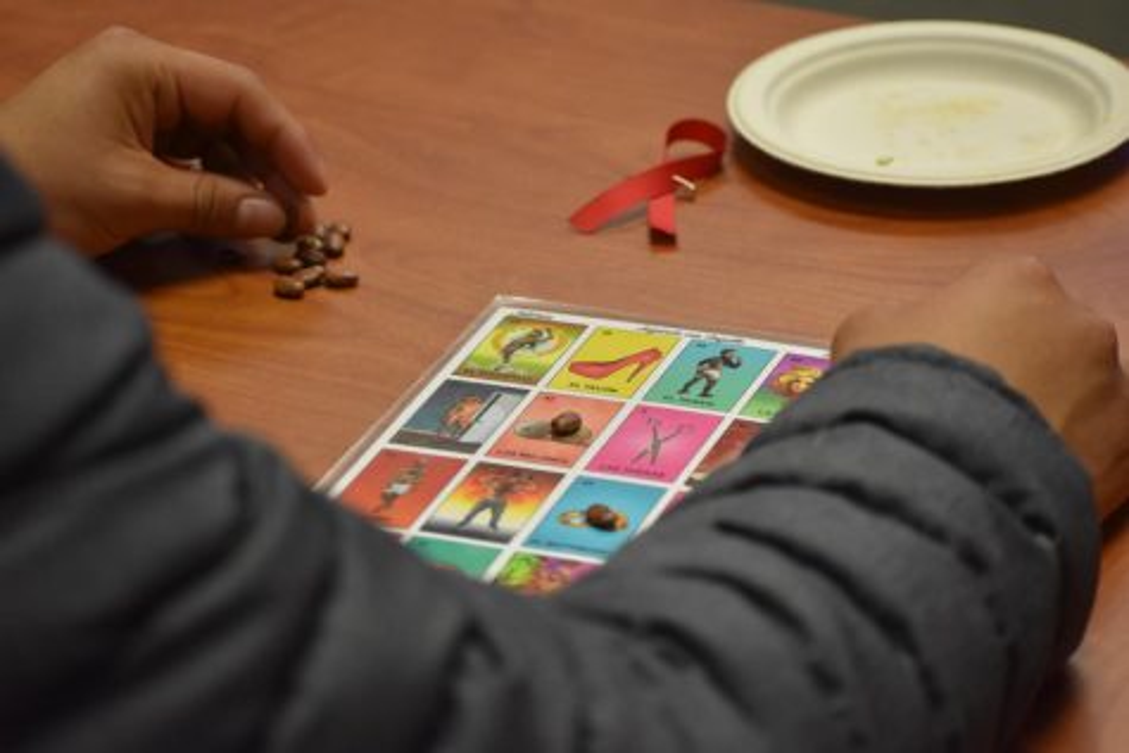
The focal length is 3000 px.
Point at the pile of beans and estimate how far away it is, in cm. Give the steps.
Position in the image: (314, 262)
Edge pixels: (274, 290), (350, 238)
Size in the image = √((350 − 274)² + (290 − 238)²) = 92 px
True size ≈ 4.2 cm
Distance from the camera = focal length × true size ÷ size in the image = 3000 × 4.2 ÷ 92 = 137.0 cm
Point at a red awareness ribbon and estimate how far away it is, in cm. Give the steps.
Position in the image: (657, 181)
Edge pixels: (581, 231), (723, 134)
Size in the image = √((723 − 581)² + (231 − 134)²) = 172 px
True size ≈ 8.1 cm
Distance from the camera = focal length × true size ÷ size in the image = 3000 × 8.1 ÷ 172 = 141.3 cm
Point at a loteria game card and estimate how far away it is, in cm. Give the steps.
Position in the image: (564, 438)
Edge pixels: (345, 504), (825, 352)
Size in the image = √((825 − 345)² + (504 − 352)²) = 503 px
True size ≈ 20.4 cm
Distance from the camera = focal length × true size ÷ size in the image = 3000 × 20.4 ÷ 503 = 121.7 cm
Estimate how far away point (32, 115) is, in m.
1.37
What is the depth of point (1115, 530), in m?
1.16
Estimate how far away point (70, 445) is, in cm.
86.2
